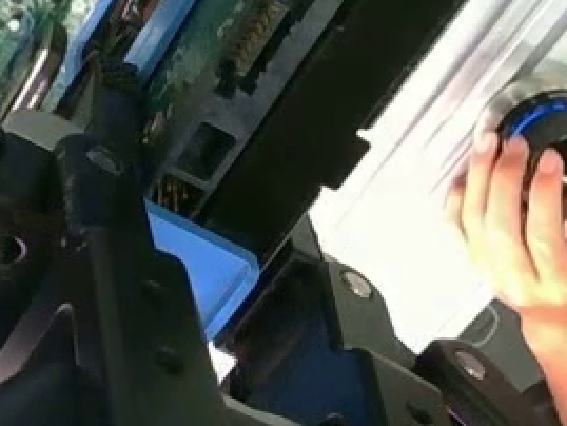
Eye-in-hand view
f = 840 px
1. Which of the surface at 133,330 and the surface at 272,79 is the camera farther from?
It's the surface at 272,79.
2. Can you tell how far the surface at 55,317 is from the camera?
90 millimetres.
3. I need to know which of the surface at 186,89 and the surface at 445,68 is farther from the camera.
The surface at 445,68, I'd say.
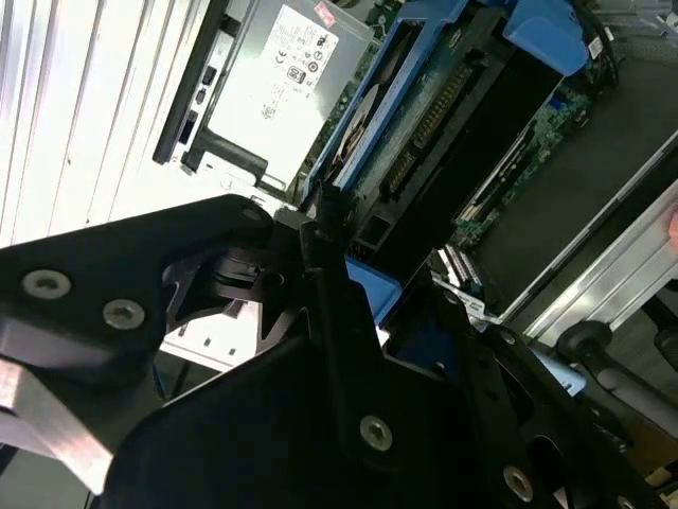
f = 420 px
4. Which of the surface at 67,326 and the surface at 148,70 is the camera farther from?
It's the surface at 148,70.
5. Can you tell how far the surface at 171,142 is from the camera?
307 millimetres.
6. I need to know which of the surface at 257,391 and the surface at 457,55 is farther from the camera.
The surface at 457,55, I'd say.
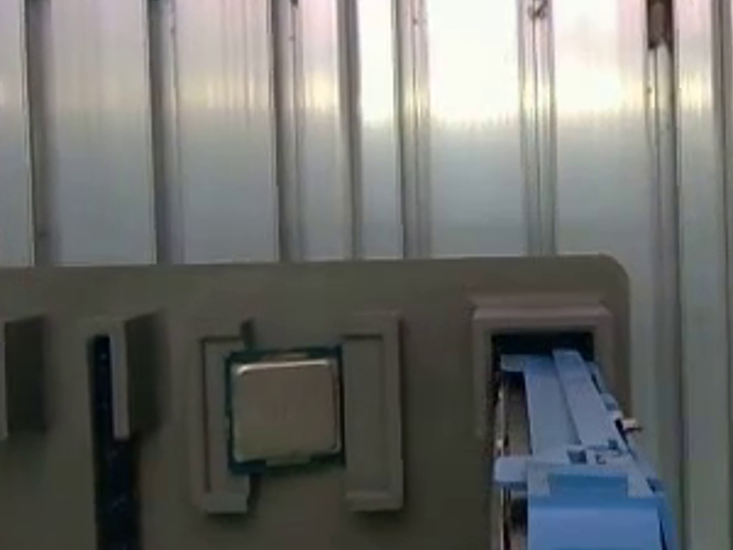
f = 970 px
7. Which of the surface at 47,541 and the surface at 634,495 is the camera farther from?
It's the surface at 47,541.
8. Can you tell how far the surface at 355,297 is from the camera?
307 millimetres.
